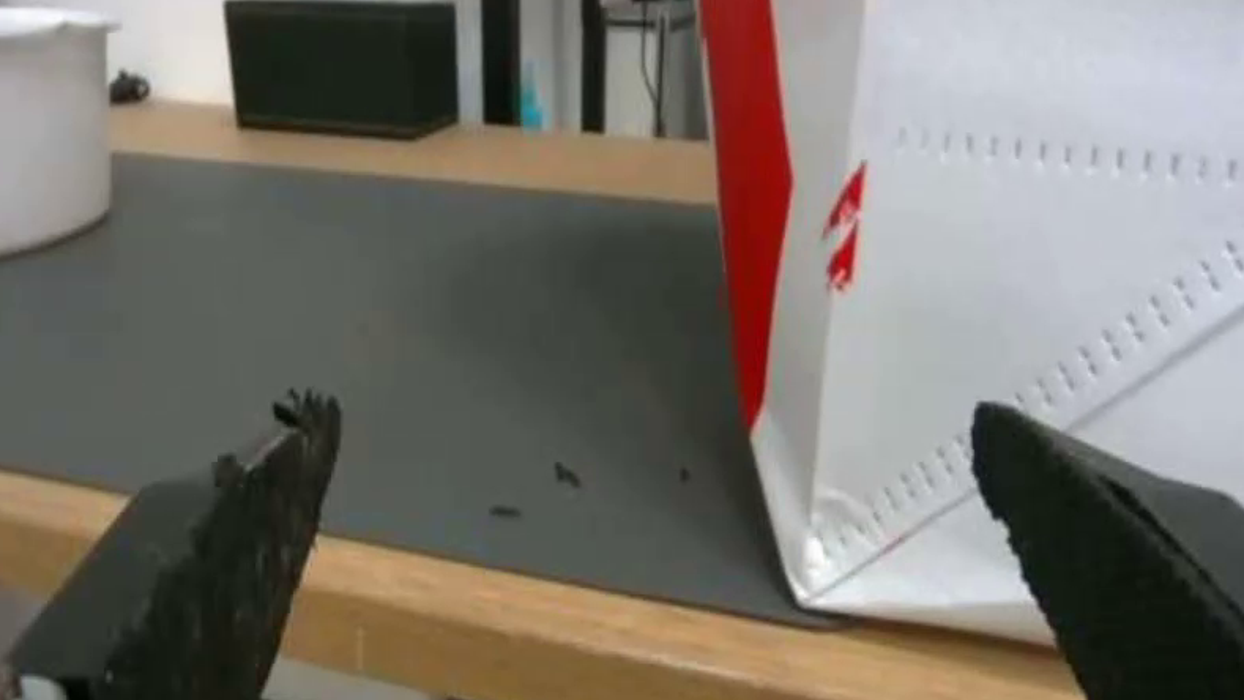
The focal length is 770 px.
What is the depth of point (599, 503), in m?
0.268
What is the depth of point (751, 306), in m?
0.235
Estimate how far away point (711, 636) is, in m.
0.226
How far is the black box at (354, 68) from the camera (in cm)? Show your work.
Real size ~ 22.7 cm
Edges: (230, 65), (456, 71)
Size in pixels = sqrt((456 - 230)**2 + (71 - 65)**2) = 226 px
Depth = focal length * real size / size in pixels = 770 * 22.7 / 226 = 77.3 cm
